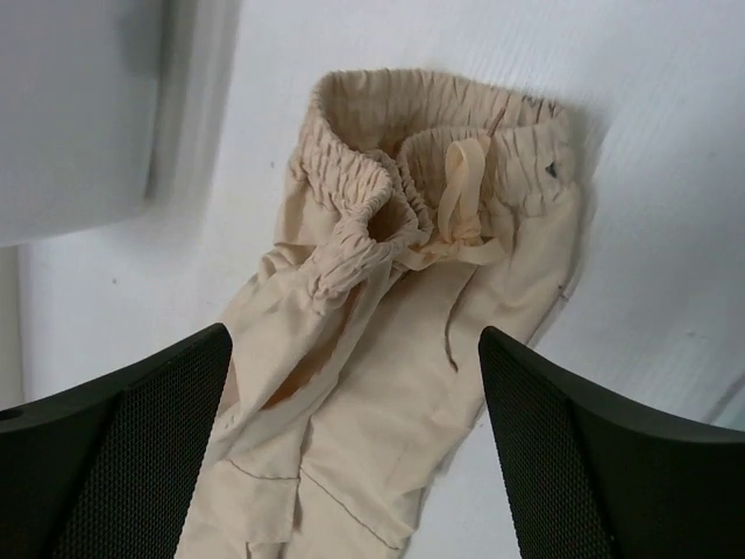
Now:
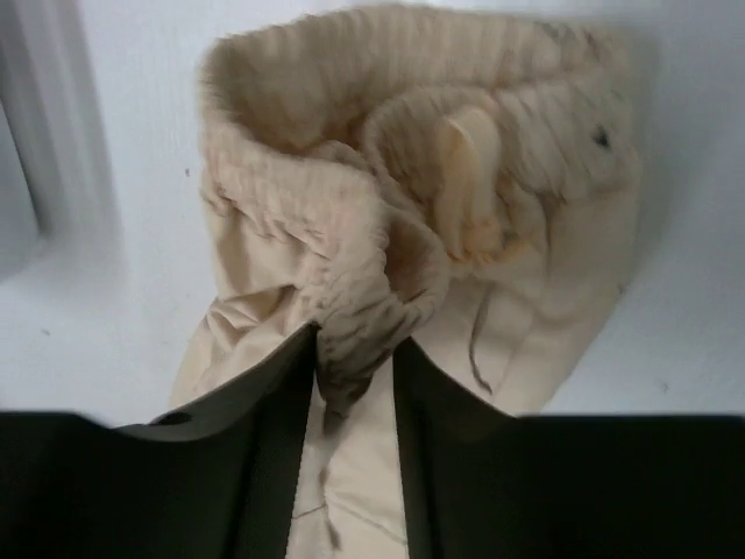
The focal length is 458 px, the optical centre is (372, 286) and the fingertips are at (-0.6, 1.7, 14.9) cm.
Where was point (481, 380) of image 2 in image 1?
[451, 356]
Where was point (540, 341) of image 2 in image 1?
[499, 322]
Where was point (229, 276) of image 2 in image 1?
[285, 227]
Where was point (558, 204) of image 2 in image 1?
[523, 218]
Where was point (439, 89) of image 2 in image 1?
[457, 128]
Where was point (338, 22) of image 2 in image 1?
[403, 76]
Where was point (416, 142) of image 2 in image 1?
[435, 162]
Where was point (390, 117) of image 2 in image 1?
[420, 139]
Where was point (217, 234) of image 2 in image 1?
[289, 193]
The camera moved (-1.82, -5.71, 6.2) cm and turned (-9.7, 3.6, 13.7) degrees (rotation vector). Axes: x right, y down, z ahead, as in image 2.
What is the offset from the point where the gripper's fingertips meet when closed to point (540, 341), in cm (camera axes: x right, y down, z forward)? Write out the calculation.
In image 1: (499, 322)
Lens distortion: small
Corrected for the turn = (499, 322) rotated by (9.7, -3.6, -13.7) degrees = (465, 218)
Disparity in y = 218 − 341 = -123 px
Pixels from centre = 218 − 286 = -68 px
Depth = (focal length × move down − pixels from centre × move ahead) / disparity = (458 × (-5.71) − (-68) × 6.2) / (-123) = (-2615.18 − (-421.6)) / (-123) = -2193.58 / (-123) = 17.8 cm
Right of the camera = (x − centre x) × depth / focal length = (540 − 372) × 17.8 / 458 = 6.5 cm
Down from the camera = (y − centre y) × depth / focal length = (341 − 286) × 17.8 / 458 = 2.1 cm
Offset = (right, down, depth) − fingertips = (6.5, 2.1, 17.8) − (-0.6, 1.7, 14.9) = (7.1, 0.4, 2.9) cm
Would closing now pinch that exact spot? no
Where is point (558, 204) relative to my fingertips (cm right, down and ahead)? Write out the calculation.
In image 1: (523, 218)
Lens distortion: small
Corrected for the turn = (523, 218) rotated by (9.7, -3.6, -13.7) degrees = (468, 106)
Disparity in y = 106 − 204 = -98 px
Pixels from centre = 106 − 286 = -180 px
Depth = (focal length × move down − pixels from centre × move ahead) / disparity = (458 × (-5.71) − (-180) × 6.2) / (-98) = (-2615.18 − (-1116)) / (-98) = -1499.18 / (-98) = 15.3 cm
Right of the camera = (x − centre x) × depth / focal length = (558 − 372) × 15.3 / 458 = 6.2 cm
Down from the camera = (y − centre y) × depth / focal length = (204 − 286) × 15.3 / 458 = -2.7 cm
Offset = (right, down, depth) − fingertips = (6.2, -2.7, 15.3) − (-0.6, 1.7, 14.9) = (6.8, -4.4, 0.4) cm
Would closing now pinch that exact spot? no
